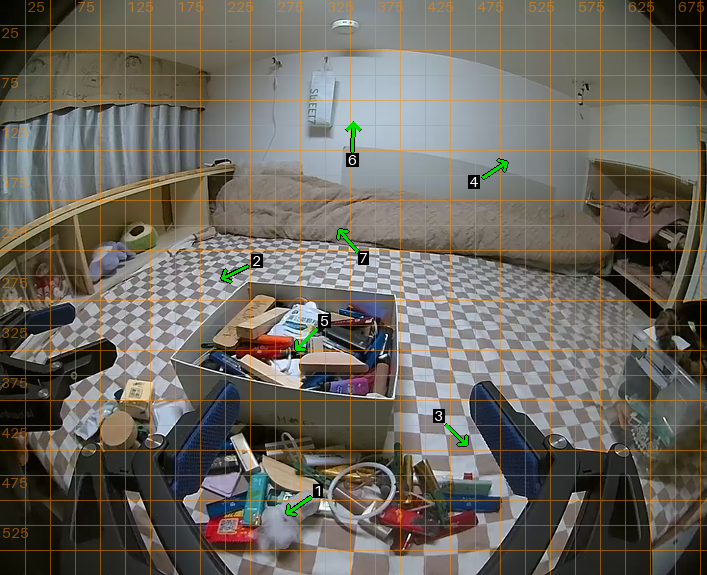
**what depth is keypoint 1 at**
Looks like 0.213 metres.

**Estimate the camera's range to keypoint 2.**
The camera is 0.755 metres from keypoint 2.

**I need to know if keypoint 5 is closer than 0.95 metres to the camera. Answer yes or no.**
yes

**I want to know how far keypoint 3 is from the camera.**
It's about 0.337 metres away.

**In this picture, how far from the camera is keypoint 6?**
1.116 metres.

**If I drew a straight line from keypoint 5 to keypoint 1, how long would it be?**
Around 0.240 metres.

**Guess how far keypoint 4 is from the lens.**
Close to 1.091 metres.

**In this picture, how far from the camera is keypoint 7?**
Roughly 1.075 metres.

